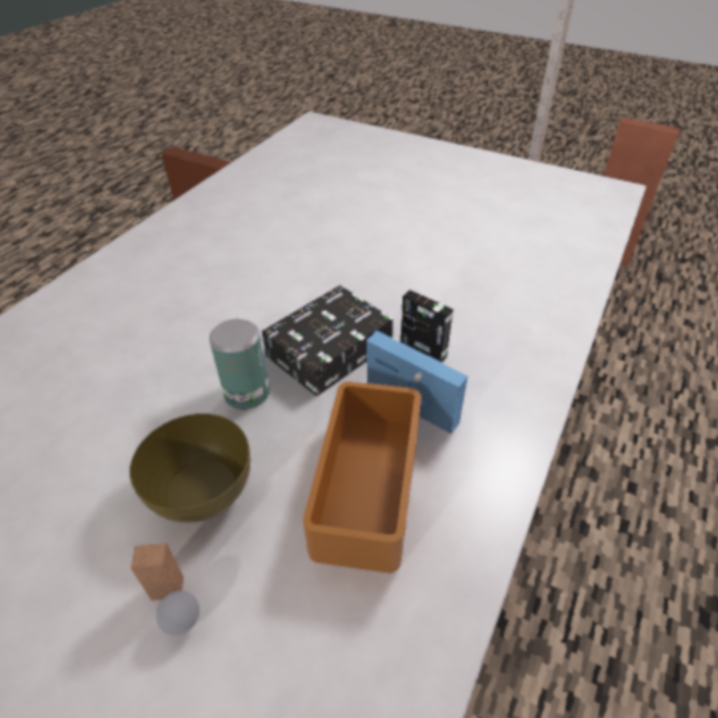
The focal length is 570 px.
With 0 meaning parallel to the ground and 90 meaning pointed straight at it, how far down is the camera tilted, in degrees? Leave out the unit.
45
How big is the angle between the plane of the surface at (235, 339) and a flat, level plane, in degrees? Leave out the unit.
1
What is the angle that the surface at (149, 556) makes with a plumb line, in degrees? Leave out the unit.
90
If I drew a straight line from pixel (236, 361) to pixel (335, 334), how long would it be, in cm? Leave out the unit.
16.7
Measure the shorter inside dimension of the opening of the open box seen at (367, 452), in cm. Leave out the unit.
9.4
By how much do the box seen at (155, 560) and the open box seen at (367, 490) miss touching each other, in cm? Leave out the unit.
14.0
